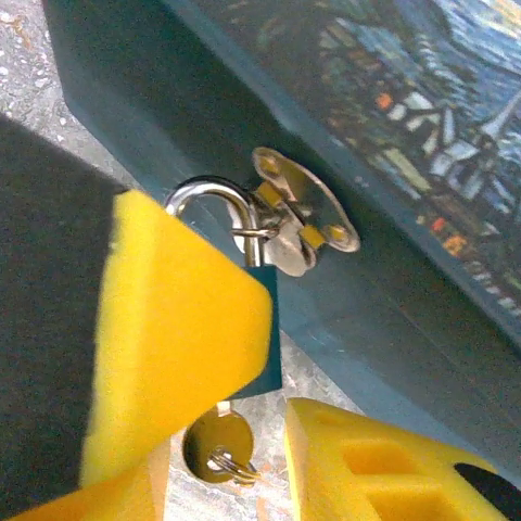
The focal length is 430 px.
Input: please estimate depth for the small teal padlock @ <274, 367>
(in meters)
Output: I'd estimate 0.080 meters.
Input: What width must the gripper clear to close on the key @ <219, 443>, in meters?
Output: About 0.014 meters.
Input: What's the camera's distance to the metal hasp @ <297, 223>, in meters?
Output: That's 0.087 meters.
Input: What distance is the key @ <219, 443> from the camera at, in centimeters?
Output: Close to 7.9 centimeters.
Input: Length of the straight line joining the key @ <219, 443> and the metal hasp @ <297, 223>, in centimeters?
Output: Approximately 4.6 centimeters.
